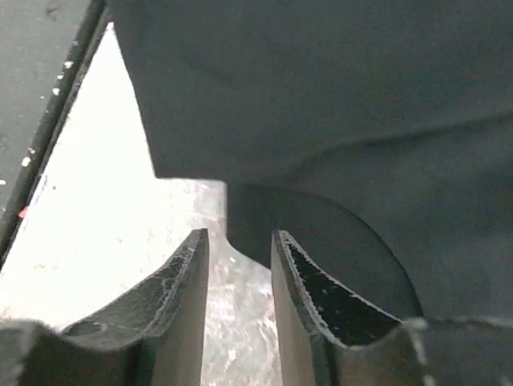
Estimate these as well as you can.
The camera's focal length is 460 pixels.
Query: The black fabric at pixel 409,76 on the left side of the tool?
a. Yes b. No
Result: b
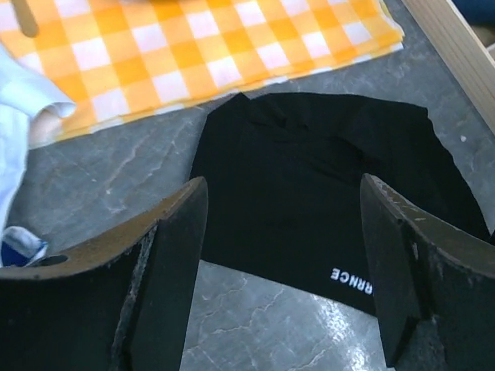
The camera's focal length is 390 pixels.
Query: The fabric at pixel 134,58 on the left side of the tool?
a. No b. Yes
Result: b
